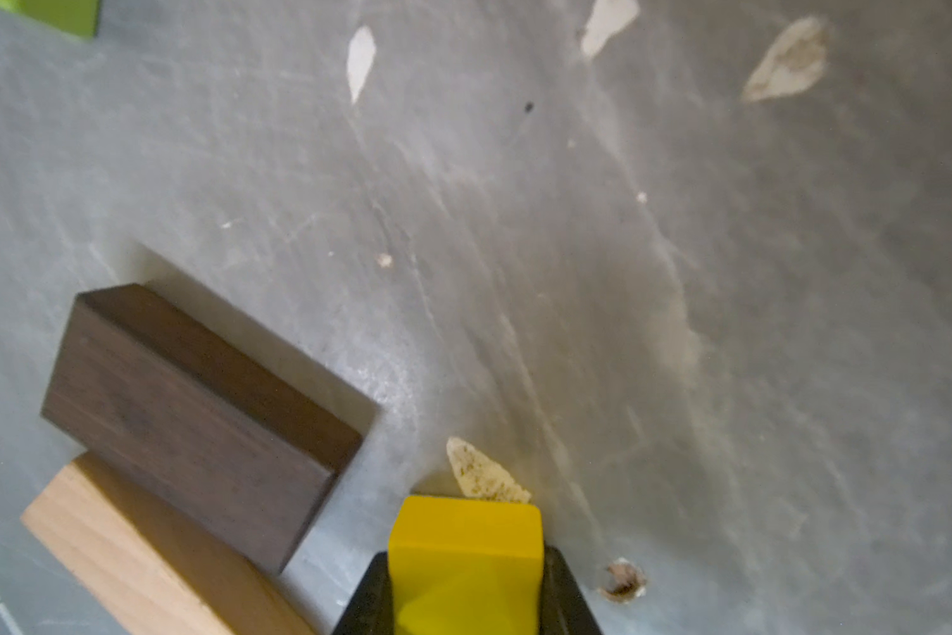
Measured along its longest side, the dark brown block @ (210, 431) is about 0.057m.
